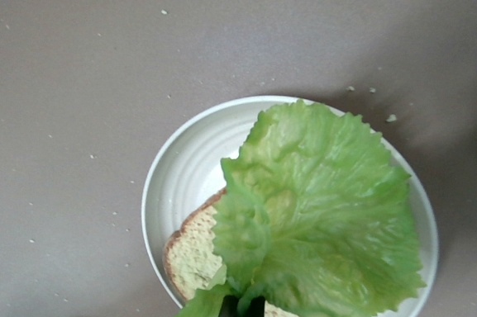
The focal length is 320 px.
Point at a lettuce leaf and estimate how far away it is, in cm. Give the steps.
Location: (319, 219)
Endpoints: (273, 106), (295, 314)
Size in pixels = √((295 − 273)² + (314 − 106)²) = 209 px
True size ≈ 10.5 cm
Depth = focal length × true size ÷ size in pixels = 320 × 10.5 ÷ 209 = 16.1 cm
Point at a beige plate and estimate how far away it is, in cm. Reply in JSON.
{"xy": [178, 177], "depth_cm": 22.6}
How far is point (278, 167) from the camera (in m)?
0.165
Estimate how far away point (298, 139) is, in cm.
16.3
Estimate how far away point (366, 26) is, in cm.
17.6
